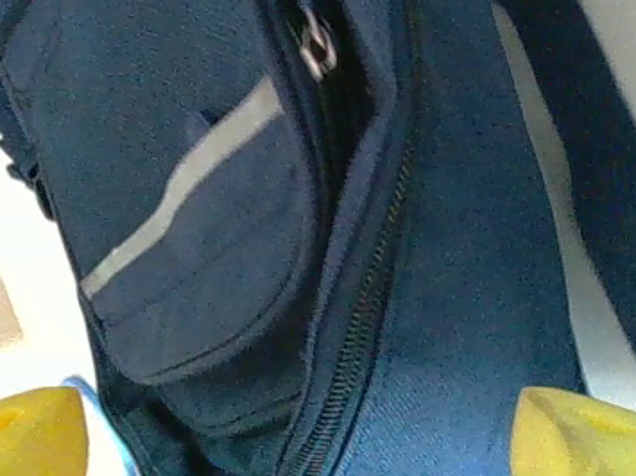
forward distance from the gripper tips along the gripper's pointing direction to the bag seen at column 258, row 101 (inches) = 4.2
sideways and up-down gripper shift to the bag seen at column 258, row 101 (inches) = left by 0.4, then up by 0.2
